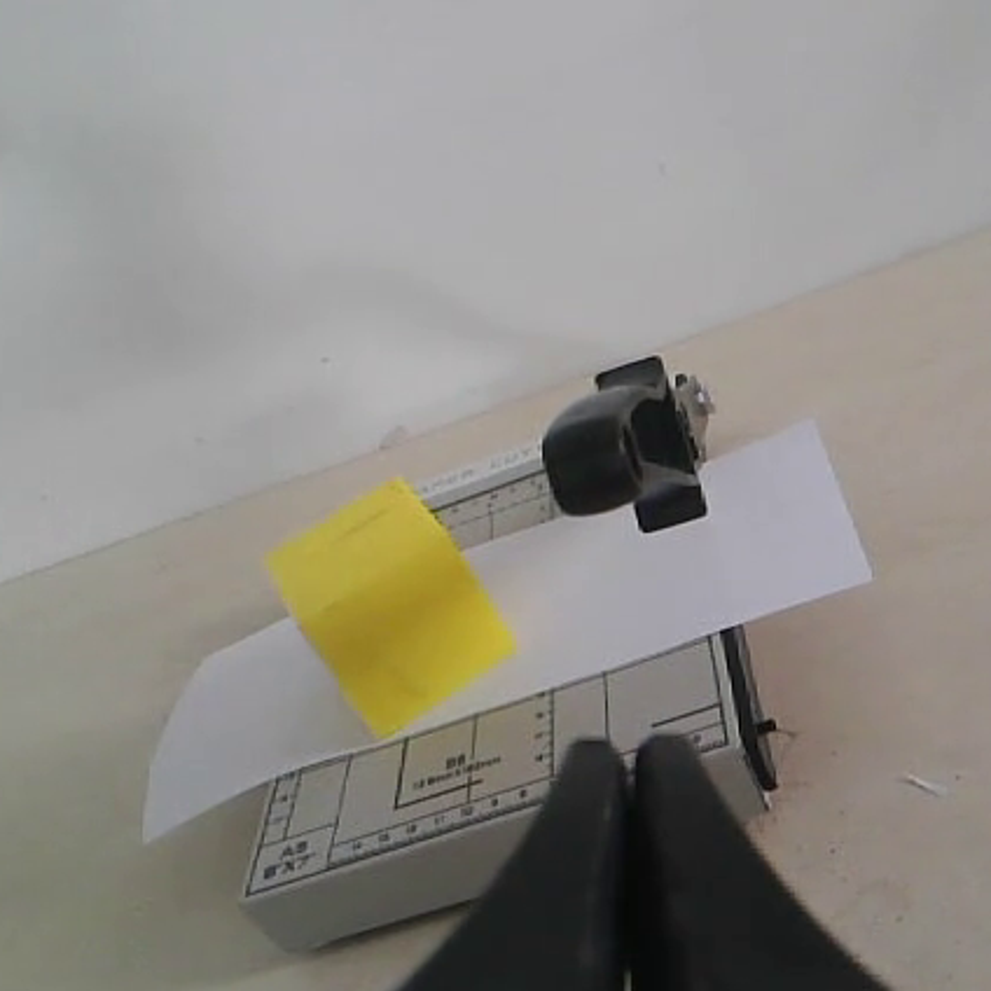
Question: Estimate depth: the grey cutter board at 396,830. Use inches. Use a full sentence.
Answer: Looking through the camera, the grey cutter board at 396,830 is about 15.2 inches away.

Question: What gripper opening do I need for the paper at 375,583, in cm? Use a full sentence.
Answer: The physical width of the paper at 375,583 comes out to 5.9 centimeters.

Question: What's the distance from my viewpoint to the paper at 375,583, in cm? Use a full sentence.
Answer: The camera sees the paper at 375,583 at a depth of 39.9 centimeters.

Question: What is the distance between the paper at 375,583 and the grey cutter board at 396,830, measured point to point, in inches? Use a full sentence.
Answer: The Euclidean distance from the paper at 375,583 to the grey cutter board at 396,830 measures 3.3 inches.

